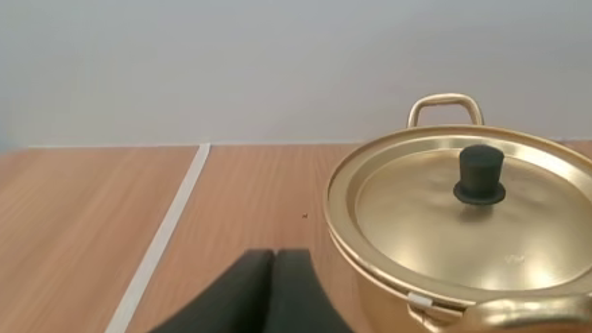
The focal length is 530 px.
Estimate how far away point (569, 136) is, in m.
0.49
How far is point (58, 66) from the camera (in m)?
0.48
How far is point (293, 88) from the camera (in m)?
0.48
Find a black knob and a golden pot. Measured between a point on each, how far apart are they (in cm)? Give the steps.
Black knob: pixel (479, 175), depth ≈ 27.5 cm
Golden pot: pixel (488, 263), depth ≈ 24.7 cm
Gap in the image plane ≈ 4.0 cm
Depth gap = 27.5 - 24.7 = 2.8 cm
Distance = √(gap in the image plane² + depth gap²) = √(4.0² + 2.8²) = 4.9 cm
